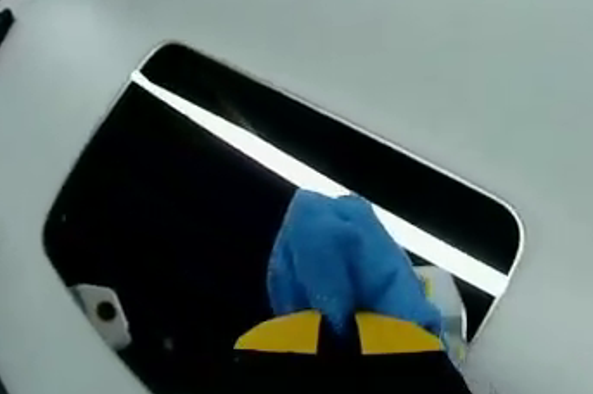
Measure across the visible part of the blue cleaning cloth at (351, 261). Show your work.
Physical size ≈ 4.9 cm
Endpoints: (270, 260), (408, 263)
Size in the image = √((408 - 270)² + (263 - 260)²) = 138 px
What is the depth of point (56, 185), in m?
0.199
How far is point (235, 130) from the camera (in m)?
0.174
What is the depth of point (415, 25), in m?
0.179
